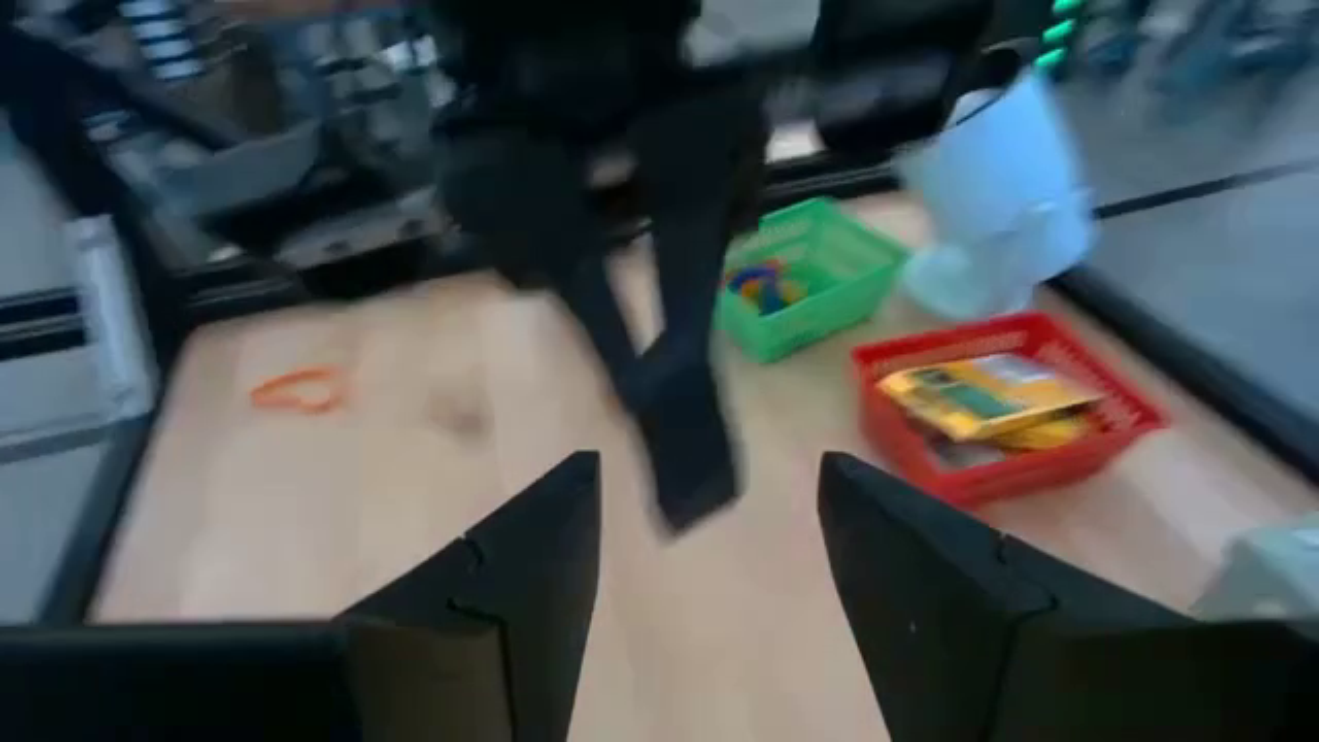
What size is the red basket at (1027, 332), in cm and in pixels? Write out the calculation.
Physical size ≈ 15.7 cm
Opposite edges: (867, 436), (1125, 381)
Size in pixels = sqrt((1125 - 867)^2 + (436 - 381)^2) = 264 px
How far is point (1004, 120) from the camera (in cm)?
43.3
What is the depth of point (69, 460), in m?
0.460
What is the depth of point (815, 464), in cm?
43.6
